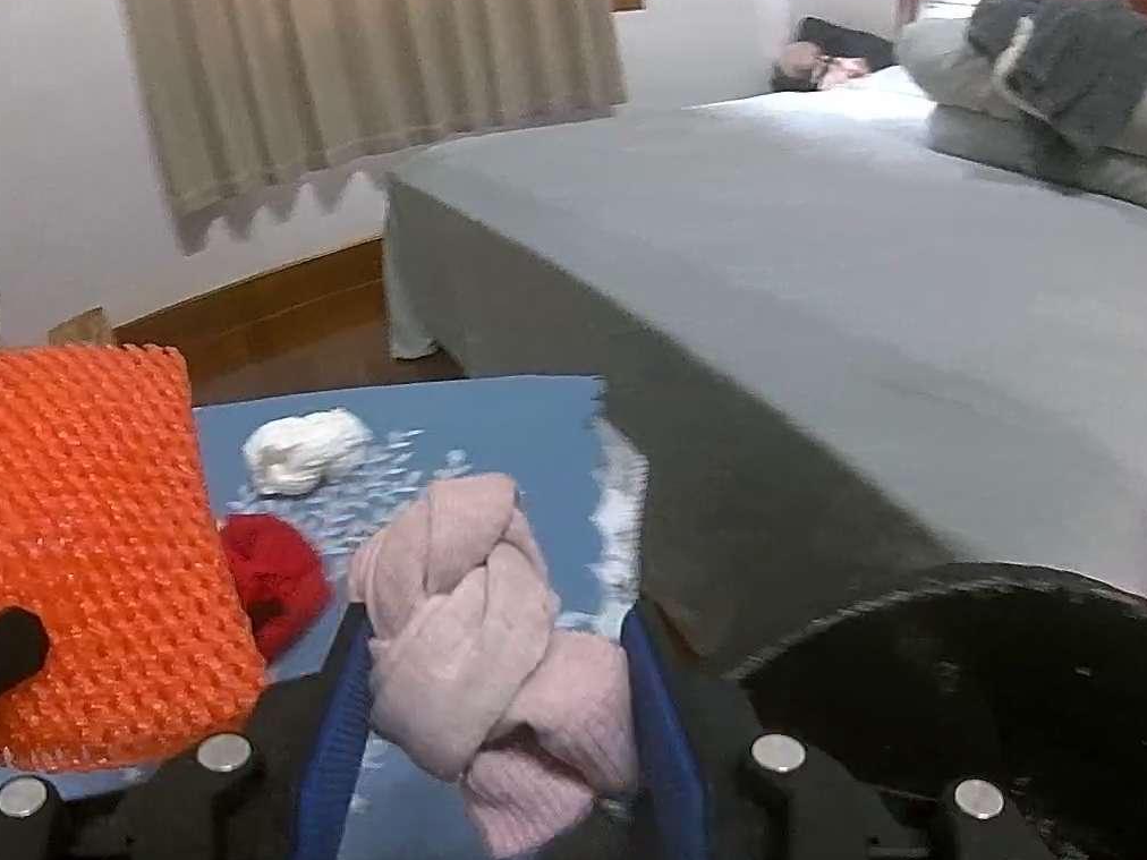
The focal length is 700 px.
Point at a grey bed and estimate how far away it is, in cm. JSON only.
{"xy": [895, 301], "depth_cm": 59.6}
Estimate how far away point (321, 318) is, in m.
2.161
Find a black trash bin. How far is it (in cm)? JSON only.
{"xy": [1068, 730], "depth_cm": 22.8}
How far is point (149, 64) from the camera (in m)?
1.601
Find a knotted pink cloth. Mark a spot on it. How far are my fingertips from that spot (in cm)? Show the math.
Where the fingertips would meet: at (510, 647), depth: about 12.9 cm
Knotted pink cloth: at (487, 662), depth: about 10.2 cm
Forward = object depth - fingertip depth = 10.2 - 12.9 = -2.7 cm
Right of the fingertips: about -0.4 cm
Down from the fingertips: about -0.5 cm
Straight-line distance = sqrt(forward^2 + right^2 + down^2) = sqrt((-2.7)^2 + (-0.4)^2 + (-0.5)^2) = 2.8 cm
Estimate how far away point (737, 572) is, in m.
0.674
